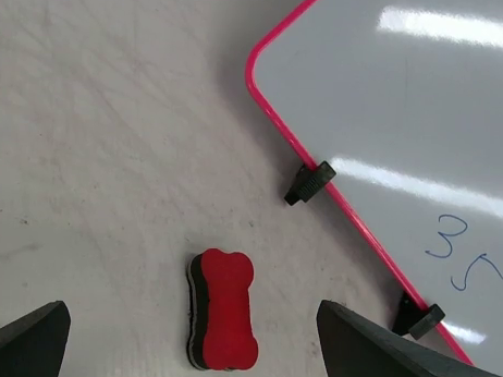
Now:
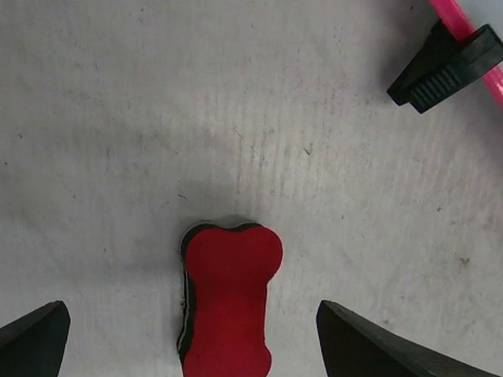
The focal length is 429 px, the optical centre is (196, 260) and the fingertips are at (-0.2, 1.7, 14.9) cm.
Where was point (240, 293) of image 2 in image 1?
[233, 294]
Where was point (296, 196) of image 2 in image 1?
[249, 249]
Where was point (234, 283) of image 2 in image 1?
[229, 286]
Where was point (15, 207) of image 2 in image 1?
[84, 229]
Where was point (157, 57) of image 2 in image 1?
[172, 162]
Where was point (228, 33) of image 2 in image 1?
[206, 159]
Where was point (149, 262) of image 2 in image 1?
[168, 280]
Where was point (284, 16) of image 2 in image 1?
[231, 157]
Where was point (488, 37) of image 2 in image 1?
[325, 165]
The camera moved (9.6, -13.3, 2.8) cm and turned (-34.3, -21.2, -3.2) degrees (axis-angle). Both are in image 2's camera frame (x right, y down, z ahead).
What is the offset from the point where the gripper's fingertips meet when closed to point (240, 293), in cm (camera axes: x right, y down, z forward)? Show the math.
Match in image 1: (233, 294)
Lens distortion: small
With the camera's turn undone = (233, 294) rotated by (34.3, 21.2, 3.2) degrees = (439, 6)
Parallax in y = 6 − 293 = -287 px
Pixels from centre = 6 − 260 = -254 px
Depth = (focal length × move down − pixels from centre × move ahead) / parallax = (429 × (-13.3) − (-254) × 2.8) / (-287) = (-5705.7 − (-711.2)) / (-287) = -4994.5 / (-287) = 17.4 cm
Right of the camera = (x − centre x) × depth / focal length = (240 − 196) × 17.4 / 429 = 1.8 cm
Down from the camera = (y − centre y) × depth / focal length = (293 − 260) × 17.4 / 429 = 1.3 cm
From the fingertips = (right, down, depth) − fingertips = (1.8, 1.3, 17.4) − (-0.2, 1.7, 14.9) = (2.0, -0.4, 2.5) cm
If I closed now, would that point be between the fingertips? no
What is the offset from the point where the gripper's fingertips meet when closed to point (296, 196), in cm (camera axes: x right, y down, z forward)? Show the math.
Match in image 1: (249, 249)
Lens distortion: small
With the camera's turn undone = (249, 249) rotated by (34.3, 21.2, 3.2) degrees = (481, -68)
Parallax in y = -68 − 196 = -264 px
Pixels from centre = -68 − 260 = -328 px
Depth = (focal length × move down − pixels from centre × move ahead) / parallax = (429 × (-13.3) − (-328) × 2.8) / (-264) = (-5705.7 − (-918.4)) / (-264) = -4787.3 / (-264) = 18.1 cm
Right of the camera = (x − centre x) × depth / focal length = (296 − 196) × 18.1 / 429 = 4.2 cm
Down from the camera = (y − centre y) × depth / focal length = (196 − 260) × 18.1 / 429 = -2.7 cm
From the fingertips = (right, down, depth) − fingertips = (4.2, -2.7, 18.1) − (-0.2, 1.7, 14.9) = (4.4, -4.4, 3.2) cm
If I closed now, would that point be between the fingertips? no
